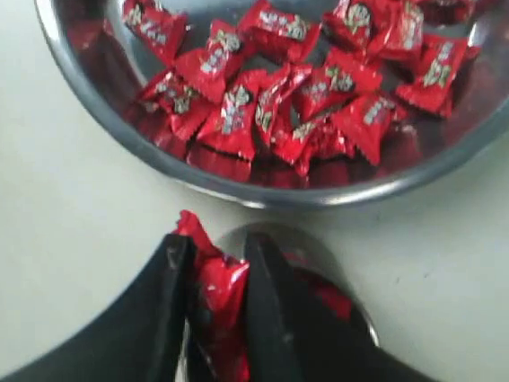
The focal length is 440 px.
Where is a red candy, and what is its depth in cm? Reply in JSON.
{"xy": [285, 38], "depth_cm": 20.3}
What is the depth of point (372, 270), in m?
0.220
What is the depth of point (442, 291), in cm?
21.8
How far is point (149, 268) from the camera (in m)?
0.096
